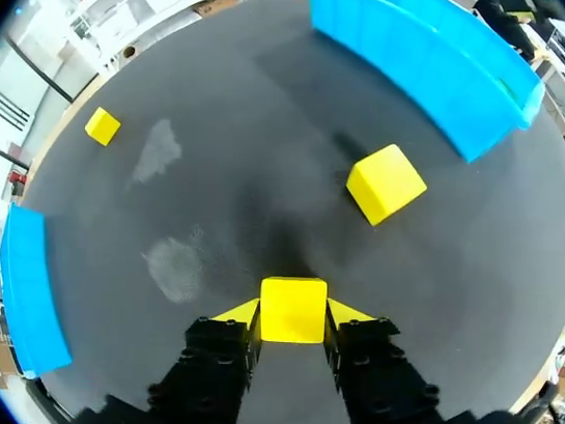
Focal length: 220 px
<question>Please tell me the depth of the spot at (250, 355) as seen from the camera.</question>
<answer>7.5 cm</answer>
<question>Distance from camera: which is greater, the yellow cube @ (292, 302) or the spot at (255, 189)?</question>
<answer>the spot at (255, 189)</answer>
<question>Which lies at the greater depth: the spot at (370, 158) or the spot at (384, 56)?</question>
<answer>the spot at (384, 56)</answer>
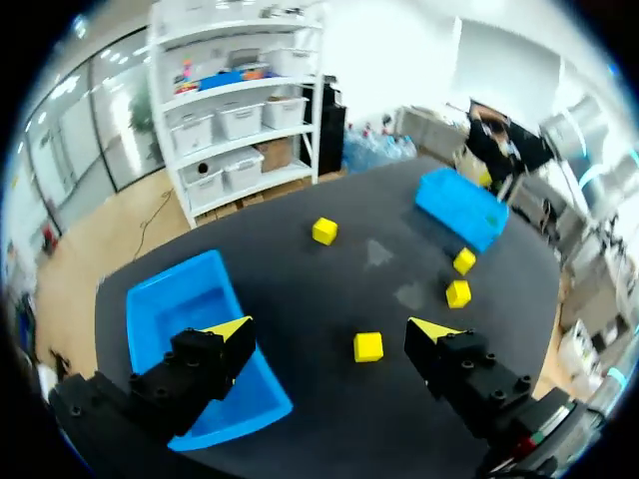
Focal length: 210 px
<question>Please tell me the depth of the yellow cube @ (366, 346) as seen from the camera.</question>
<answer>22.7 cm</answer>
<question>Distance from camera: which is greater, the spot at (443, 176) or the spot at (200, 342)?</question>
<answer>the spot at (443, 176)</answer>
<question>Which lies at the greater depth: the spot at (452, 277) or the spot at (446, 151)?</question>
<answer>the spot at (446, 151)</answer>
